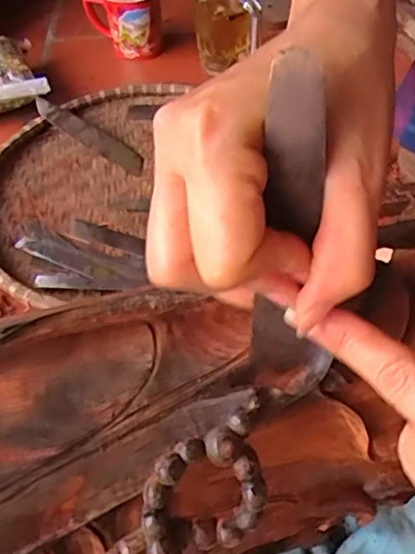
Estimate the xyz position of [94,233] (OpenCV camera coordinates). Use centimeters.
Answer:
(-11.2, -4.5, 58.7)

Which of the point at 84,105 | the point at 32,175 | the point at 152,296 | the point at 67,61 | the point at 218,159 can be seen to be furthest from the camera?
the point at 67,61

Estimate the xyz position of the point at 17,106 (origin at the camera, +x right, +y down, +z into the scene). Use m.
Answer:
(-0.234, -0.212, 0.709)

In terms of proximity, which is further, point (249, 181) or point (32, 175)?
point (32, 175)

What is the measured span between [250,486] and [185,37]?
78.3cm

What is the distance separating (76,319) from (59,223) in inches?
14.60

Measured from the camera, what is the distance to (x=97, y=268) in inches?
21.70

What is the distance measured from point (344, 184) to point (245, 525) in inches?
4.97

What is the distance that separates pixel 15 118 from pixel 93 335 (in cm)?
57.6

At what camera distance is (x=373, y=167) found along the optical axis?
181 millimetres

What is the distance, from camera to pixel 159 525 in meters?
0.21

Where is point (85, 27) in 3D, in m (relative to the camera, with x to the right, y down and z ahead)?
(-0.186, -0.379, 0.852)

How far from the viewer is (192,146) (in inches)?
6.62

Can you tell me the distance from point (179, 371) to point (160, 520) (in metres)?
0.05

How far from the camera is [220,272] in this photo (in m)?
0.17

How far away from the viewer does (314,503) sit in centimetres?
28.2

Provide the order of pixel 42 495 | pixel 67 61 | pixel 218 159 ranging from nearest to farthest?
pixel 218 159
pixel 42 495
pixel 67 61

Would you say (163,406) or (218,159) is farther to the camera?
(163,406)

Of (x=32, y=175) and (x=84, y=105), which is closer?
(x=32, y=175)

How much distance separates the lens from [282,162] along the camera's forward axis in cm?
17.5

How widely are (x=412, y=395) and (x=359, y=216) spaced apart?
5.9 cm

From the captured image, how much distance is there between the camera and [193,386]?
23.6 cm

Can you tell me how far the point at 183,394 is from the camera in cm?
23.4
